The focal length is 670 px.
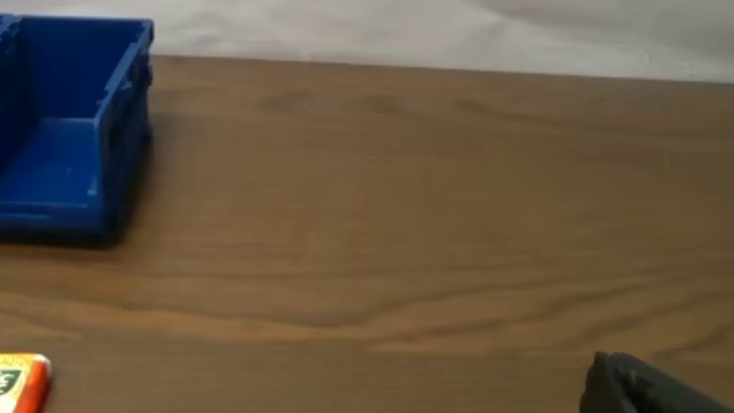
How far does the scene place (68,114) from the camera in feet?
1.538

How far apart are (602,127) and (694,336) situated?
0.235 meters

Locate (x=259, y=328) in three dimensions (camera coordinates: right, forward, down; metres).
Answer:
(-0.055, 0.335, 0.061)

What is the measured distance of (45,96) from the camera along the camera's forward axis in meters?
0.459

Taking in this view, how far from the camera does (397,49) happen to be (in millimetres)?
607

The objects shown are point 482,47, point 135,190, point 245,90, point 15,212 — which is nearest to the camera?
point 15,212

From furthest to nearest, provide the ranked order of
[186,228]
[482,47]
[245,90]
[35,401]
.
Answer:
[482,47] > [245,90] > [186,228] > [35,401]

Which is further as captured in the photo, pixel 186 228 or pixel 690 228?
pixel 690 228

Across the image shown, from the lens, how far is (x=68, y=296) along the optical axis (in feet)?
1.099

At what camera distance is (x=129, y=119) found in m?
0.389

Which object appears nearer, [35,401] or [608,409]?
[608,409]

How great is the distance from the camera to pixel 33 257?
354mm

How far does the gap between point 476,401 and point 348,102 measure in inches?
11.80

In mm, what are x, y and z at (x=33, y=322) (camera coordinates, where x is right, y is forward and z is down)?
(-165, 316, 58)

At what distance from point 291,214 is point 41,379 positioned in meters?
0.180

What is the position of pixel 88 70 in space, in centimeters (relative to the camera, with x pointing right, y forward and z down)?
(-20.0, 45.2, -9.8)

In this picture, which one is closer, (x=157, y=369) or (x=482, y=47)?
(x=157, y=369)

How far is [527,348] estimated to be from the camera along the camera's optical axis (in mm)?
350

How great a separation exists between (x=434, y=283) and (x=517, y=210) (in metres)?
0.101

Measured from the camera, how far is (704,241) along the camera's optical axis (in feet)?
1.468

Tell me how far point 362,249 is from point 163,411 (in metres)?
0.153

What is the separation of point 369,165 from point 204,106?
0.147 meters

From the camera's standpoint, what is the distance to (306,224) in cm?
40.9
